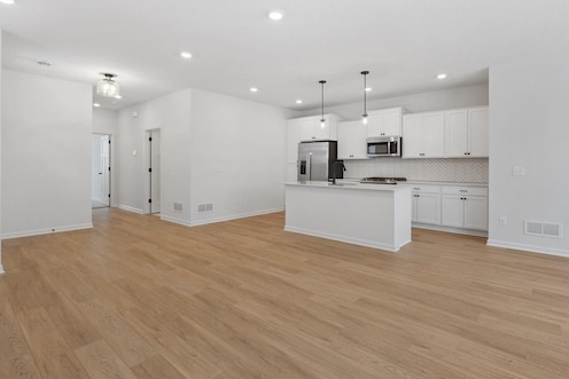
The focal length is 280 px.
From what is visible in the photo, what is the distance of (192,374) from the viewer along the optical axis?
5.85 feet

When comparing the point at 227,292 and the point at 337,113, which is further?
the point at 337,113

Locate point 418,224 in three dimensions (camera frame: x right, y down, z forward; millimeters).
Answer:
(2761, 712, 5671)

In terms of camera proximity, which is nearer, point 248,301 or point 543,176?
point 248,301

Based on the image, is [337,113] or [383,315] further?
[337,113]

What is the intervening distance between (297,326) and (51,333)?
1793mm

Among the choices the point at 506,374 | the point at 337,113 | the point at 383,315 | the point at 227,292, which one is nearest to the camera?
the point at 506,374

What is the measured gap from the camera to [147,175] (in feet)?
24.1

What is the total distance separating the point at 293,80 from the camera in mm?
5138

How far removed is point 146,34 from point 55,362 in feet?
10.8

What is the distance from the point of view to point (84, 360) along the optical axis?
1940 mm

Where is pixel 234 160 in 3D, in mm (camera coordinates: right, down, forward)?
(-1140, -700, 6679)

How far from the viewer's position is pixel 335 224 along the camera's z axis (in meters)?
4.71

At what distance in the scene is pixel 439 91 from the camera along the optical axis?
5.55m

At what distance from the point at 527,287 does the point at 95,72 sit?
6.76 m

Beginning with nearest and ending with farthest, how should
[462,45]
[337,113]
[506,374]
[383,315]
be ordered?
[506,374] < [383,315] < [462,45] < [337,113]

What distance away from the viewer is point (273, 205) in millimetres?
7644

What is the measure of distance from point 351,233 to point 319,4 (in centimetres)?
323

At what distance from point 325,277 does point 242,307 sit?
1006mm

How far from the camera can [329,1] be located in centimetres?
252

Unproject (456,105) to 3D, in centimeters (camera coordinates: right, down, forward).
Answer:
(350, -171, 539)

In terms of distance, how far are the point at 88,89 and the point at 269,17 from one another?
4.61 meters

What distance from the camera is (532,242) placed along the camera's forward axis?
3.91m
